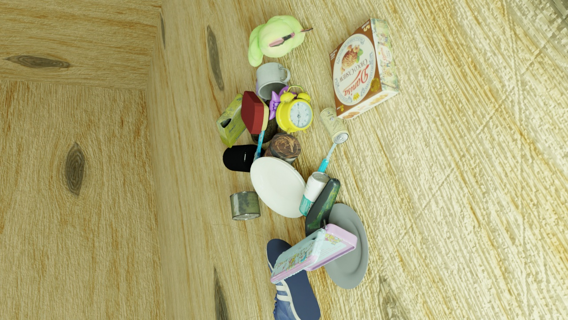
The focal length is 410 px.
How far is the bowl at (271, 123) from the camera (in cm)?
116.9
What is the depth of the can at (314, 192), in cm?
92.8
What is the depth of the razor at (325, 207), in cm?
87.8
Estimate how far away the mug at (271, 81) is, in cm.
109.7
